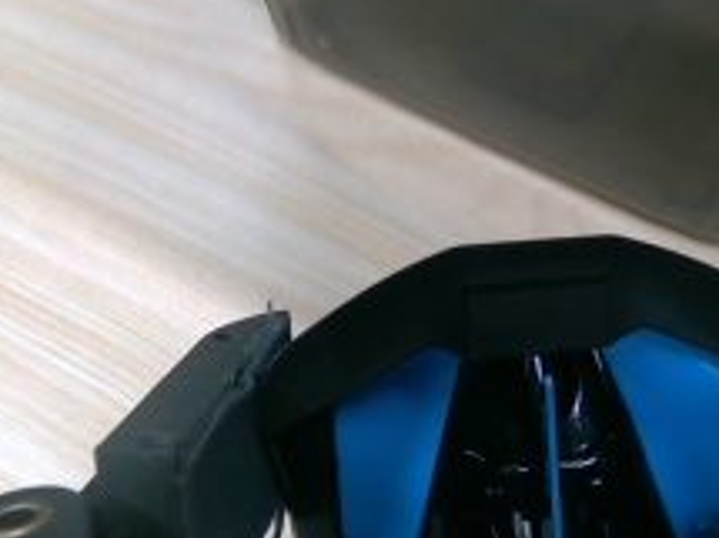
Query: How far is pixel (573, 192) from where the picture was taken?
Result: Approx. 23.1 centimetres.
Query: Does pixel (697, 28) appear deeper in the image than pixel (115, 452)? Reply YES or NO.
Result: YES.
Query: camera to pixel (637, 526) distance pls
Result: Approx. 7.9 centimetres.
Query: the depth at pixel (426, 345)?
Result: Approx. 7.7 centimetres.
Query: Give an estimate of the distance between pixel (697, 28) and pixel (232, 519).
Result: Approx. 14.4 centimetres.
Query: Estimate, in the real 3D scene, the distance from pixel (513, 262) to pixel (426, 345).
Result: Approx. 1.3 centimetres.
